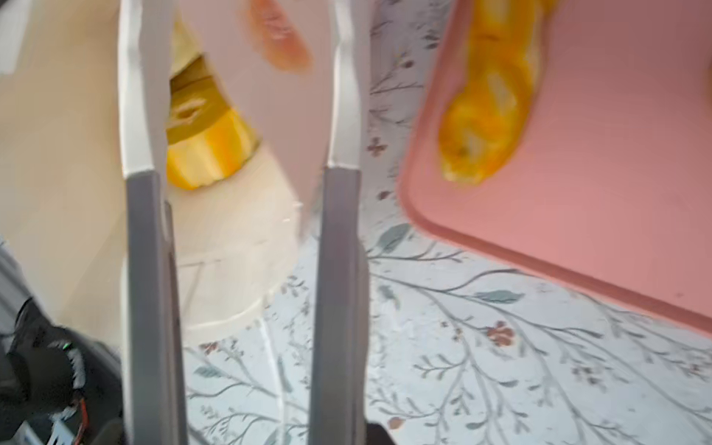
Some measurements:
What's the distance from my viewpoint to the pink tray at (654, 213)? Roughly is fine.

33 centimetres

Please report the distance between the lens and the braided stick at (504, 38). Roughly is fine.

34 centimetres

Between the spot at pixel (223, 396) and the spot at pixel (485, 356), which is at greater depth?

the spot at pixel (223, 396)

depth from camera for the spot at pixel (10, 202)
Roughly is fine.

24 centimetres

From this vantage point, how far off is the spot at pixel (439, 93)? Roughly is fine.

37 centimetres

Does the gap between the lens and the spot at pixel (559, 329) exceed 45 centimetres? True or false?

false

